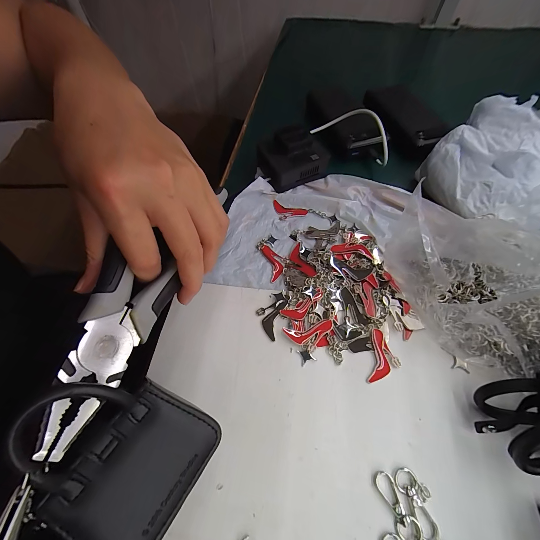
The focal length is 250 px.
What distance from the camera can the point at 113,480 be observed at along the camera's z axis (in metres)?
0.124

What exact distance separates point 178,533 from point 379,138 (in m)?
0.454

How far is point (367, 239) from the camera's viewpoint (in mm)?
283

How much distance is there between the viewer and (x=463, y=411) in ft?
0.663

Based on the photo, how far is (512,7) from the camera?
56.4cm

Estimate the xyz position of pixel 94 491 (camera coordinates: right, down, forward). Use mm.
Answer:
(-86, 108, 120)

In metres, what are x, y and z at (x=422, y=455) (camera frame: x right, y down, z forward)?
(0.116, 0.141, 0.188)

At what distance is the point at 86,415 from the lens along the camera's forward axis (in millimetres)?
125

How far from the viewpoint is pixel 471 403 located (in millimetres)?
205

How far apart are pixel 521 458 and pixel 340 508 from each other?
0.406 ft

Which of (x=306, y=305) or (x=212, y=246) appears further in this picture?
(x=306, y=305)

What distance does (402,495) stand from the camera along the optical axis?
174 mm

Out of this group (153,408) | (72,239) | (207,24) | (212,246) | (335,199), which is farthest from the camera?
(207,24)

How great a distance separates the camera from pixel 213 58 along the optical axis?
829 millimetres

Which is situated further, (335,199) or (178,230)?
(335,199)

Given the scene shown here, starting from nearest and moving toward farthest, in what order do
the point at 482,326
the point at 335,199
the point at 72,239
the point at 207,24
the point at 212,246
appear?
the point at 212,246 → the point at 482,326 → the point at 335,199 → the point at 72,239 → the point at 207,24

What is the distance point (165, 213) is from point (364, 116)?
0.967 feet

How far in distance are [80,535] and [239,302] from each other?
6.84 inches

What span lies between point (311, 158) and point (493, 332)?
26.2 centimetres

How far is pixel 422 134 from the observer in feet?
1.115

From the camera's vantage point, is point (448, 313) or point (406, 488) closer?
point (406, 488)

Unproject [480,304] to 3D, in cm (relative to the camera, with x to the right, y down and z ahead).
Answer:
(19.3, 3.1, 22.6)

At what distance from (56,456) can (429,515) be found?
0.233m
